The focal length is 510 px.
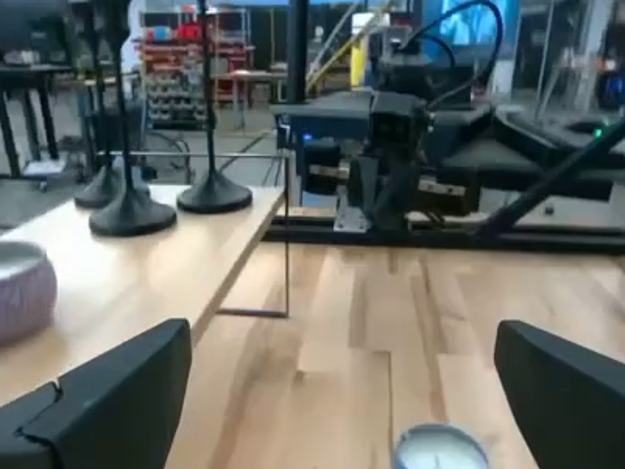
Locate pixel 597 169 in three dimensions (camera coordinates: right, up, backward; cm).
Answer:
(43.5, 9.9, -78.0)

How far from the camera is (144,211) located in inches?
15.75

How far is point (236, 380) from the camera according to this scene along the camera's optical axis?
0.456 m

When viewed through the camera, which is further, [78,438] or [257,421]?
[257,421]

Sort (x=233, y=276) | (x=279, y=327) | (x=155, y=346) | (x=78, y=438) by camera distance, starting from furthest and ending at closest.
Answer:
1. (x=279, y=327)
2. (x=233, y=276)
3. (x=155, y=346)
4. (x=78, y=438)

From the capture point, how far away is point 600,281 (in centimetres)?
66.3

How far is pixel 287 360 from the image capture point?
0.485 meters

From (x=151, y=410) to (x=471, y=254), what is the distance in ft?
2.326

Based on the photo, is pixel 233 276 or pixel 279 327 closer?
pixel 233 276

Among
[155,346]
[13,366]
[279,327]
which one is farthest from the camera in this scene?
[279,327]

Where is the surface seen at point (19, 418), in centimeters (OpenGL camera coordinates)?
(-3.7, -2.3, -6.1)

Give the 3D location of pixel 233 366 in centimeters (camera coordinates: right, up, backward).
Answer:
(-7.6, -12.7, -47.6)

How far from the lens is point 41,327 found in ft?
0.881

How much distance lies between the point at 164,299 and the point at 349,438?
0.636 ft

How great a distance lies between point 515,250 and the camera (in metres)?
0.760

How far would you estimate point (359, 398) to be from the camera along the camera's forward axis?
43.6 cm

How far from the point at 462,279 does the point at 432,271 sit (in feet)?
0.131

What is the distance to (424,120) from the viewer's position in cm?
55.1

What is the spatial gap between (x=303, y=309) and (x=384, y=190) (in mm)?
163

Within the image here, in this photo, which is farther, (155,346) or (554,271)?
(554,271)

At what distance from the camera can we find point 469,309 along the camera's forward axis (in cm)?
58.8

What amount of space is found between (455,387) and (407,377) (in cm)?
4.3

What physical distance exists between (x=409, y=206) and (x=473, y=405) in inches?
8.75
